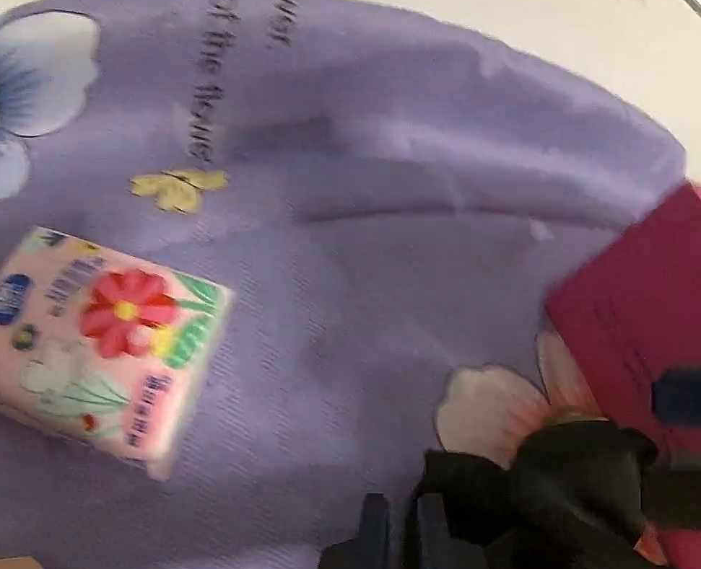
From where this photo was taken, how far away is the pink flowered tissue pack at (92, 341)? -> 10.1 cm
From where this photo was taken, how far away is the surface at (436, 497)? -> 10.6 cm
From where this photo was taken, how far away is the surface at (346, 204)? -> 19.1 cm
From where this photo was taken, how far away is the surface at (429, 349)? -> 16.4 cm
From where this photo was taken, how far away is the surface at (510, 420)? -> 15.7 cm
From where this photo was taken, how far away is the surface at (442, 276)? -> 18.6 cm
